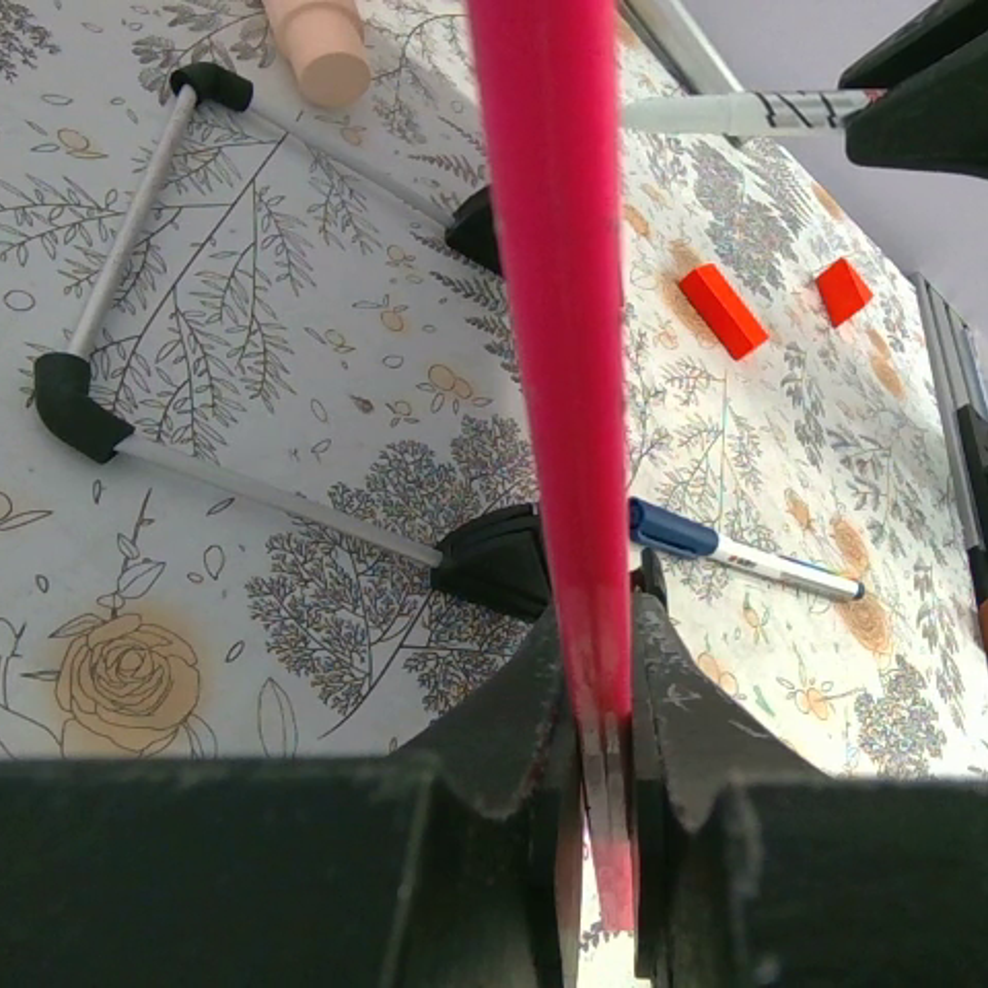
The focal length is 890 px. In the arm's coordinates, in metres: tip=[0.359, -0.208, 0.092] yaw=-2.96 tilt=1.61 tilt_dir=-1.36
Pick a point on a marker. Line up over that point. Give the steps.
Marker: at (669, 534)
Spot straight below the gripper: (368, 784)
Gap right in the image ≈ 0.089 m
Gap up in the image ≈ 0.119 m
Image right, in the arm's axes = (cos(yaw), sin(yaw)) = (cos(-2.96), sin(-2.96)) = (-0.984, -0.181)
Image up, in the arm's axes = (-sin(yaw), cos(yaw)) = (0.181, -0.984)
Move = gap right × image right + gap up × image up = 0.089 × (-0.984, -0.181) + 0.119 × (0.181, -0.984) = (-0.066, -0.133) m
Goal = tip + move = (0.359, -0.208) + (-0.066, -0.133) = (0.293, -0.341) m
Length of the move = √((-0.066)² + (-0.133)²) = 0.148 m
Lined up already (within 0.02 m)? 0.148 ≥ 0.02, so no
